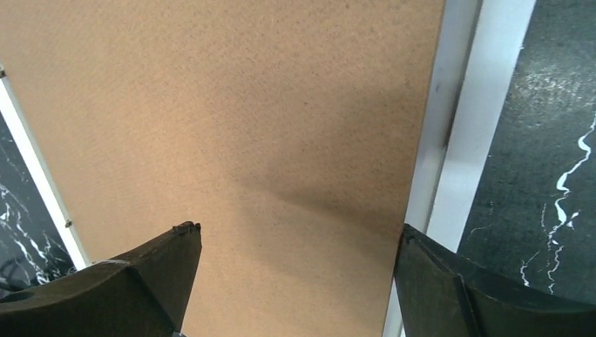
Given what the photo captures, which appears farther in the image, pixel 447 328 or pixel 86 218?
pixel 86 218

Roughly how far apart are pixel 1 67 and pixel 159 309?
263 mm

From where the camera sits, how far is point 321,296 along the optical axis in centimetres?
19.3

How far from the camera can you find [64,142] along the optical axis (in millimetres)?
279

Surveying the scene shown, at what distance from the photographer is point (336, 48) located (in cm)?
12.8

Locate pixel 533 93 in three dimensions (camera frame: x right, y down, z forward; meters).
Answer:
(0.108, -0.034, 0.170)

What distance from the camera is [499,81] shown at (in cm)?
15.0

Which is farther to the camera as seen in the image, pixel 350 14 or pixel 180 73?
pixel 180 73

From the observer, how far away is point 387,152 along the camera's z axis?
135 mm

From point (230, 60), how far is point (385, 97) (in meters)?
0.07

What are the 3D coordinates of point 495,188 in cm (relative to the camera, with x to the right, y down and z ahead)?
(10.7, 1.1, 19.9)

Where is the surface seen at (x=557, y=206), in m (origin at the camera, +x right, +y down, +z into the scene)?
(0.136, 0.020, 0.190)

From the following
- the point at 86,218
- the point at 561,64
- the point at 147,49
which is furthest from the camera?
the point at 86,218

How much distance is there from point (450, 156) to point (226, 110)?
10.4 centimetres

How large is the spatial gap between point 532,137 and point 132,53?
199 millimetres

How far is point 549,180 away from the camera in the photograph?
0.18 m

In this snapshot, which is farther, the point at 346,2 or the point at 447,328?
the point at 346,2

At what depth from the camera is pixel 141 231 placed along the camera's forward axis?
280mm

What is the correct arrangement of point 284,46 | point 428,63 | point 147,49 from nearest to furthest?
point 428,63, point 284,46, point 147,49

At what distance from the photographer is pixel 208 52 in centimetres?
16.1

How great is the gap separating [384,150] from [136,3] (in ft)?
0.42

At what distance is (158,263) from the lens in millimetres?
107

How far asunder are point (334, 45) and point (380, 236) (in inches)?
3.03
